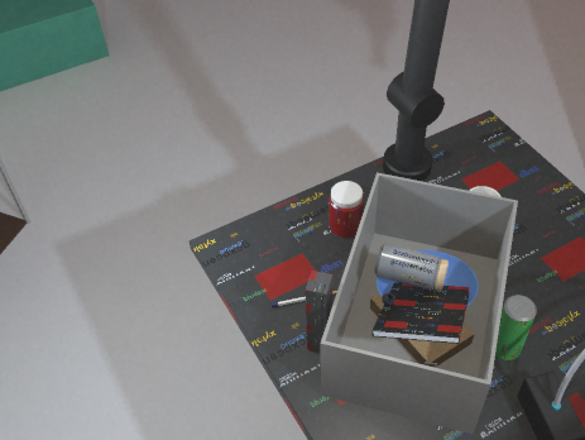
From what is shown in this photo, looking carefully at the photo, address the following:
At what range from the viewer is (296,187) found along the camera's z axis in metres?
2.603

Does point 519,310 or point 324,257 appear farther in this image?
point 324,257

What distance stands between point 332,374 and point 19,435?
123.4cm

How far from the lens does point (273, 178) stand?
103.77 inches

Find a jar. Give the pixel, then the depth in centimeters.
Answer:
[411,267], 122.9 centimeters

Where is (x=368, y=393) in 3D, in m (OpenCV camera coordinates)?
(0.124, 0.285, 1.177)

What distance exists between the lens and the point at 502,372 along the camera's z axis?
4.087 ft

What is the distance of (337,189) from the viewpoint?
140.2 centimetres

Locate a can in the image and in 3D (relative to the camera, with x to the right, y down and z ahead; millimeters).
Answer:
[514,326], at (367, 176, 1176)

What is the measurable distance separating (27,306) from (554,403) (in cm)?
171.8

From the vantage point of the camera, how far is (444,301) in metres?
1.211

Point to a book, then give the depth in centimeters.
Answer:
(423, 314), 117.0 centimeters

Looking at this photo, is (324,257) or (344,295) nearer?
(344,295)

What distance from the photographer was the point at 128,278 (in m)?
2.363

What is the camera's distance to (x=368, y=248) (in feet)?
4.617

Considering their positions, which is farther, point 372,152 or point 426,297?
point 372,152

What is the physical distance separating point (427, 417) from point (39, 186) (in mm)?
1910

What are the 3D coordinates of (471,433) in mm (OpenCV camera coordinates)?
(295, 350, 1171)

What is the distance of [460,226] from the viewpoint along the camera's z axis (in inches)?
53.84

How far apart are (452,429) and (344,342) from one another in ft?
0.795
